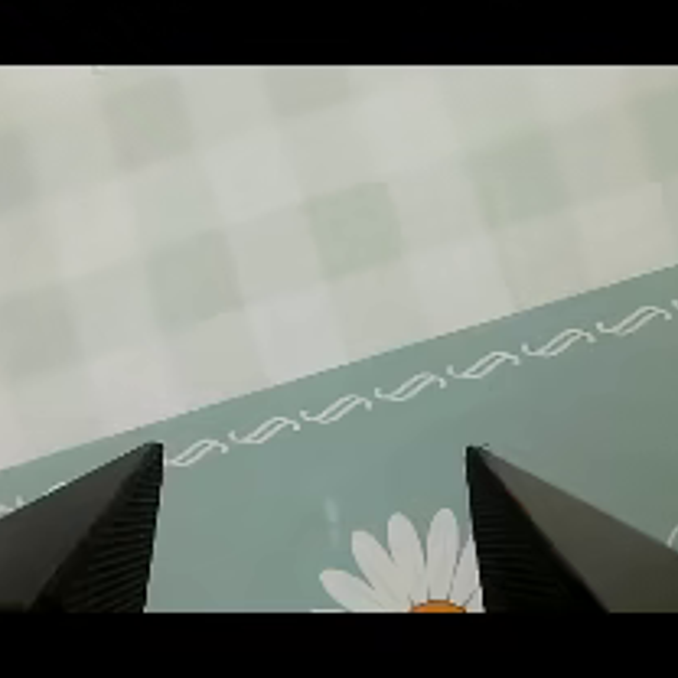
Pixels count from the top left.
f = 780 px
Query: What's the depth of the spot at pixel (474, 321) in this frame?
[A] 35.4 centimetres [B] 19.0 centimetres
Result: A
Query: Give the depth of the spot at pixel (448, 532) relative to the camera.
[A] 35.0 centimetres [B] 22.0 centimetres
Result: A
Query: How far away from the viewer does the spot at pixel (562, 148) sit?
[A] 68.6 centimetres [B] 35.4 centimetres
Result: B
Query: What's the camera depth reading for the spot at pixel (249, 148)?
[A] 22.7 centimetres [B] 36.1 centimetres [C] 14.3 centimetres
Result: B
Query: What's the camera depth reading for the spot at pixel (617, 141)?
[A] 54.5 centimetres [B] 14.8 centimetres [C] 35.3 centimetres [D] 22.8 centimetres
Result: C
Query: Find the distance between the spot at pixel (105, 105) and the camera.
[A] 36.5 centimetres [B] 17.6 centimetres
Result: A
